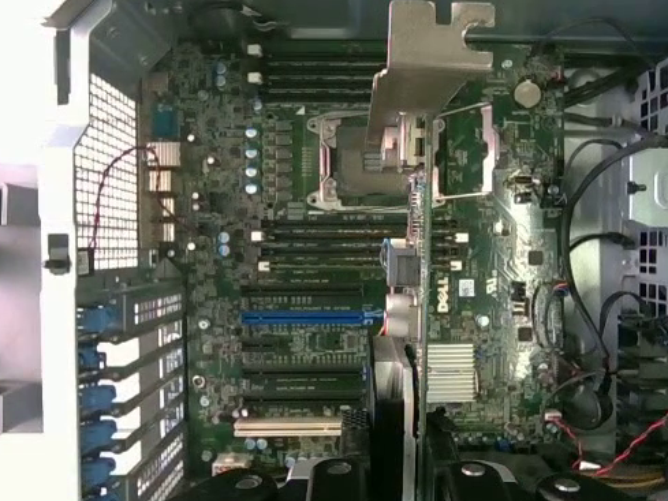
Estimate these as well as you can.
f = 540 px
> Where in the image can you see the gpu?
(424,86)
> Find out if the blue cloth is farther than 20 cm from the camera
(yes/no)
Not visible
